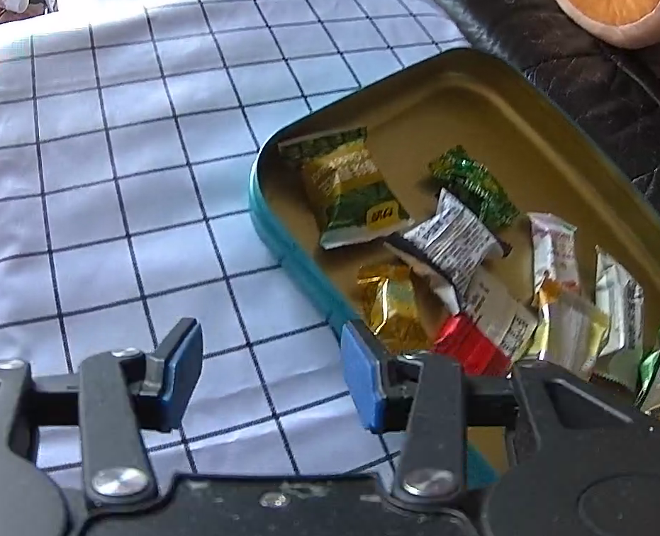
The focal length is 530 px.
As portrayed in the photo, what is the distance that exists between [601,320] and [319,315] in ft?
0.517

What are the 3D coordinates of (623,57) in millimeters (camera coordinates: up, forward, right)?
(401, 894, 607)

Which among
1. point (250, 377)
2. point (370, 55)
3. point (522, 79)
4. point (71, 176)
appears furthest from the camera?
point (370, 55)

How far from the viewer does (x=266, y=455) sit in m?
0.214

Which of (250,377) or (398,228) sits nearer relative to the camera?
(250,377)

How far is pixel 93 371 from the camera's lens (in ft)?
0.289

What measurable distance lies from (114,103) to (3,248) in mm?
110

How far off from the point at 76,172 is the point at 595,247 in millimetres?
300

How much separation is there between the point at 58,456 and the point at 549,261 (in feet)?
0.860

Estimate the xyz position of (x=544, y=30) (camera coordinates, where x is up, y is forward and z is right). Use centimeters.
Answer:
(43.3, 87.5, 41.9)

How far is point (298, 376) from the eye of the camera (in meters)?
0.234

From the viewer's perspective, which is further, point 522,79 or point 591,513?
point 522,79

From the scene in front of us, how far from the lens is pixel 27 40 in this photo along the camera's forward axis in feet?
0.915

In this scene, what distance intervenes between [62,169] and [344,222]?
0.153m

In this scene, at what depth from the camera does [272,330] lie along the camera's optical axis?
0.794 feet

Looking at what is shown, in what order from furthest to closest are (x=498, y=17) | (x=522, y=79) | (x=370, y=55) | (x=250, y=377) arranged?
(x=498, y=17), (x=370, y=55), (x=522, y=79), (x=250, y=377)

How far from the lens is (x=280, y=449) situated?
0.710ft

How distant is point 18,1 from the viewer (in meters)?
0.563

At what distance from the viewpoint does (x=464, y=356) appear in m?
0.243

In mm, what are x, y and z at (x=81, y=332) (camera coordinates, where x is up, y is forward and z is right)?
(-31, 220, -111)

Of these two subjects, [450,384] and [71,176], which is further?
[71,176]

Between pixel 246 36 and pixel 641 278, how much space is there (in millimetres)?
309

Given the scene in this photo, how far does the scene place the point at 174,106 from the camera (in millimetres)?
289
